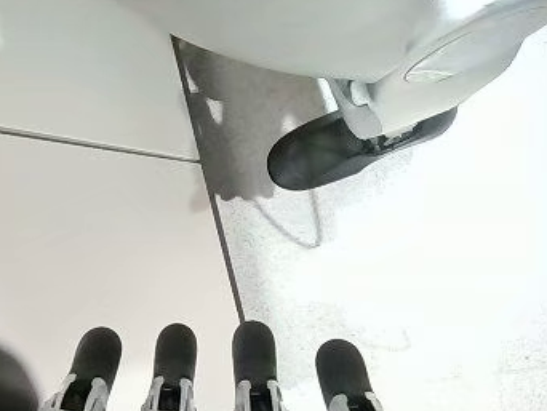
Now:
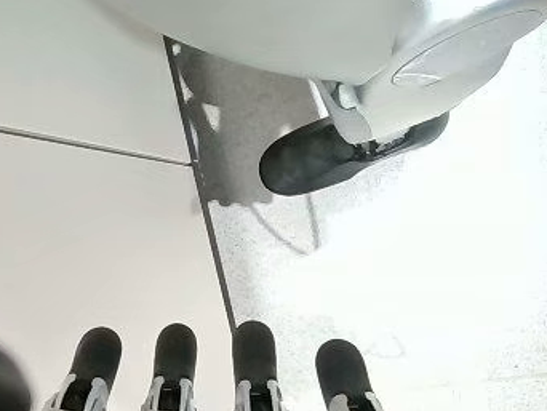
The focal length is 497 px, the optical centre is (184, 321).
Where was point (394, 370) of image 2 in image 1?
[403, 363]
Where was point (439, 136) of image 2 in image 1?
[447, 129]
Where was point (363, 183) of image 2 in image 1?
[371, 176]
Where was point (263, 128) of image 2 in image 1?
[270, 124]
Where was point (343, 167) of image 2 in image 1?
[351, 160]
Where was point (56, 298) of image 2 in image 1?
[71, 297]
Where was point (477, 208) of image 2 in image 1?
[486, 200]
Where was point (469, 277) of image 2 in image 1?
[478, 269]
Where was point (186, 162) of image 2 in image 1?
[194, 159]
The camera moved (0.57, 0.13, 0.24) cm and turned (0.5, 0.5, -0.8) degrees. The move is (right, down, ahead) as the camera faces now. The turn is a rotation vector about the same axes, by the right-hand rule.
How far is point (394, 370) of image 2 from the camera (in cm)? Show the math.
Match in image 1: (403, 363)
Lens distortion: small
With the camera's turn undone = (403, 363) rotated by (-0.5, -0.5, 0.8) degrees = (397, 370)
Parallax in x = 397 - 394 = 3 px, too small to triangulate
Depth by eye ≈ 62.1 cm
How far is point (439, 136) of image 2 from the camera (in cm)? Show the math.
Match in image 1: (447, 129)
Lens distortion: too large to triangulate
Depth by eye ≈ 54.5 cm
